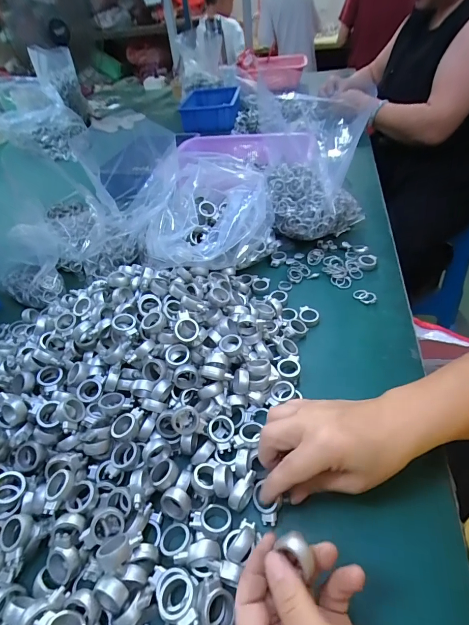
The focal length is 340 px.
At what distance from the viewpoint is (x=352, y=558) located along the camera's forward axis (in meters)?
0.267

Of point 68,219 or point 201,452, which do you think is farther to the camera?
point 68,219

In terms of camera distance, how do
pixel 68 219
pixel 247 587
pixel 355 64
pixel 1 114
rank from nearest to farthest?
pixel 247 587, pixel 68 219, pixel 1 114, pixel 355 64

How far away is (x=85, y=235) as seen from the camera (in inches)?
23.02

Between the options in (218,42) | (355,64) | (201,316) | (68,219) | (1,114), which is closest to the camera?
(201,316)

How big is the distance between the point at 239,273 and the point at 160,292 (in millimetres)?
158

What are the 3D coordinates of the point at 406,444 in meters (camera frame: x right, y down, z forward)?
(0.133, 0.102, 0.262)

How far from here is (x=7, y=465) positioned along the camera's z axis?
1.035 ft

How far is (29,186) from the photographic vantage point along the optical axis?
1114mm

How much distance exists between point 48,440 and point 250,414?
0.196 meters

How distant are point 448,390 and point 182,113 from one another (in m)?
1.074

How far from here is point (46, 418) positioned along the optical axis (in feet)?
1.118

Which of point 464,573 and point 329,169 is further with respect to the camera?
point 329,169

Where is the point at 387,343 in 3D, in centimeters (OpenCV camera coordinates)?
(18.2, 3.7, 40.4)

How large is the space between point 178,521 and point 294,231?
414mm

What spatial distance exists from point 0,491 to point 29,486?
2.4cm

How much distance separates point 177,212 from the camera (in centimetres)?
54.3

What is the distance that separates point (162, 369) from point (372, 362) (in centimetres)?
23.7

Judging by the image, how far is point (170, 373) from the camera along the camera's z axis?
1.179 ft

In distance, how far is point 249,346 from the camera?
39.5cm

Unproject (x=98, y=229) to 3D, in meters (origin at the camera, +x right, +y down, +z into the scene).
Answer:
(-0.226, -0.139, 0.565)

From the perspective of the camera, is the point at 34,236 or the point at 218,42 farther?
the point at 218,42

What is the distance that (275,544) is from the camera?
21.7 centimetres
